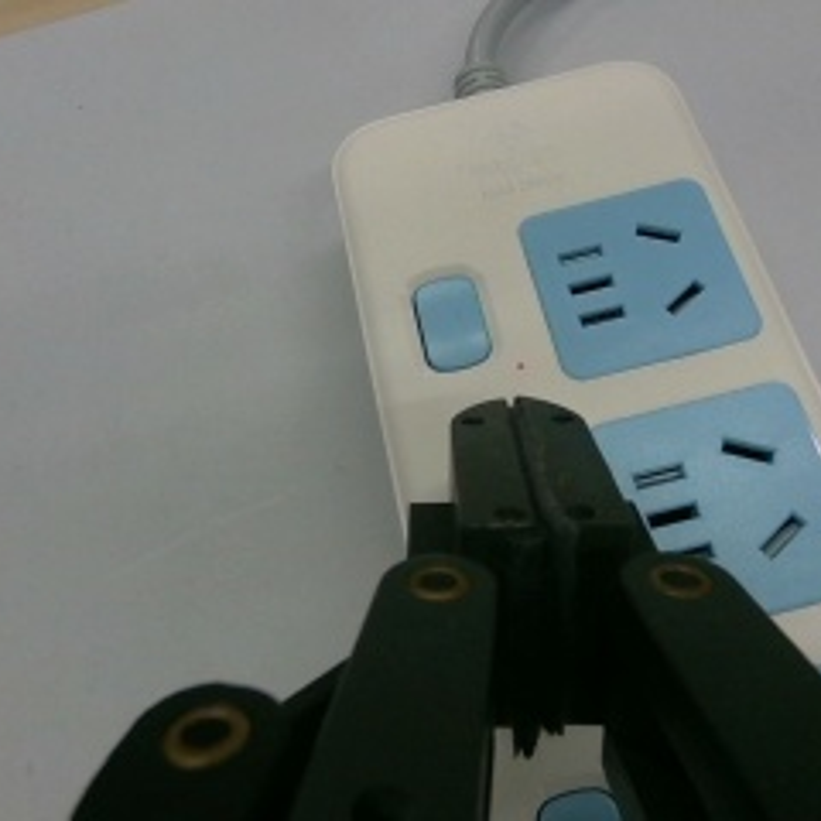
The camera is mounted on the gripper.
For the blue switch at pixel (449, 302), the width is 1 centimeter.
